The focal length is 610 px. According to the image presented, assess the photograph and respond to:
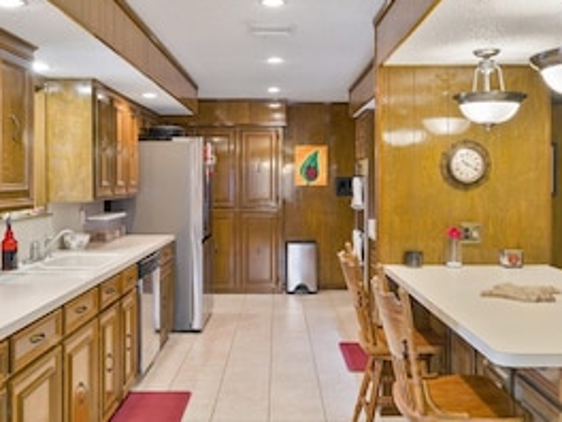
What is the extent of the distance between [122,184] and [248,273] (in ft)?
10.2

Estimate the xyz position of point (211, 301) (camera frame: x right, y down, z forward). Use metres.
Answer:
(-0.80, 1.04, 7.08)

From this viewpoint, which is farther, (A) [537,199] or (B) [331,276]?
(B) [331,276]

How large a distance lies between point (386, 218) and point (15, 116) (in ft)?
7.64

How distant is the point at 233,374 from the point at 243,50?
2.48 meters

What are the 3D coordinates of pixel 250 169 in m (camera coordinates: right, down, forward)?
(-0.40, -0.53, 7.75)

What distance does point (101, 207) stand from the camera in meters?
5.48

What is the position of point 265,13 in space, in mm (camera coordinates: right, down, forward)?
(-101, -1209, 3745)

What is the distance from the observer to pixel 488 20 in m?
2.91

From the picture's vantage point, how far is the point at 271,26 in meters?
4.04

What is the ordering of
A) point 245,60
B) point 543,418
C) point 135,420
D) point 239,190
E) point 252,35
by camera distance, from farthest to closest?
point 239,190 → point 245,60 → point 252,35 → point 135,420 → point 543,418

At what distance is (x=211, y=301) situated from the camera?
7.08 meters

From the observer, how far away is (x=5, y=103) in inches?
113

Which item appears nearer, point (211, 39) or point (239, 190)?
point (211, 39)

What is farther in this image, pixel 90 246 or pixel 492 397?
pixel 90 246

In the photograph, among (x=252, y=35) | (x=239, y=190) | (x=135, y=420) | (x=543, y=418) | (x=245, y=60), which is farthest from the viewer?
(x=239, y=190)

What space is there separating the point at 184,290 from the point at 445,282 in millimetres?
3021

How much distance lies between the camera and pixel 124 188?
5.10 metres

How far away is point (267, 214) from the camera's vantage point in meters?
7.78

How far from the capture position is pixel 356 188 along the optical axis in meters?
6.51

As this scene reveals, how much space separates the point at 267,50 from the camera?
478cm

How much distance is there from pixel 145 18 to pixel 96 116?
820 millimetres

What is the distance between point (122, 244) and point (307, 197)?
11.7 ft
